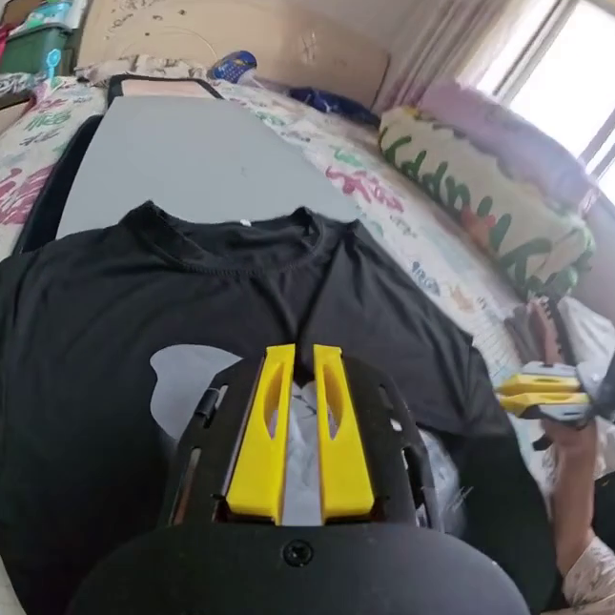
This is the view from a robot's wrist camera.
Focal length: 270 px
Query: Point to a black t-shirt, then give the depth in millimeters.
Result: (82, 334), 194mm
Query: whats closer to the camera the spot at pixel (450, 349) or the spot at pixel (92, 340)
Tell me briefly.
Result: The spot at pixel (92, 340).
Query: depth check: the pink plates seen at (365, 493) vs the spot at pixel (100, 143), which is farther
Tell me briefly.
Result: I can't spot any pink plates.
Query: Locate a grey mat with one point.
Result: (177, 163)
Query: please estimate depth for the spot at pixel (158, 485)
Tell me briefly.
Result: Depth: 150mm.
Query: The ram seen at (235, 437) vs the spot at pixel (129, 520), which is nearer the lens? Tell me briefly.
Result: I'd need a view that shows the ram, and this one doesn't.
